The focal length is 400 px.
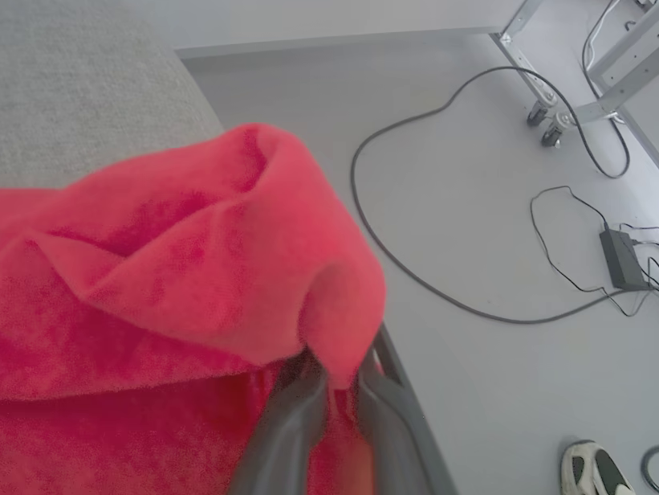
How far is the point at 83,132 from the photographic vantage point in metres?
0.219

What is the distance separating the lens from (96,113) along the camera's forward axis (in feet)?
0.756

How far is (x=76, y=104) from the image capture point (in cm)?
22.9

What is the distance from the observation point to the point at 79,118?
0.735 feet

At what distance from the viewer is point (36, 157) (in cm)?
19.8

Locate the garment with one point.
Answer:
[59,304]

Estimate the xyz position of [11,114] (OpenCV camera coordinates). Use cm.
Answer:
(-17.1, -7.1, 20.6)

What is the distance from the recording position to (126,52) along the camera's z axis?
0.888 ft

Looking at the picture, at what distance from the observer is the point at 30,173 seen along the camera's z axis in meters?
0.192

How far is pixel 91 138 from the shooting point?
8.62 inches

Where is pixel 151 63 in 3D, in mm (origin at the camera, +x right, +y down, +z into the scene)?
(-125, -129, 274)
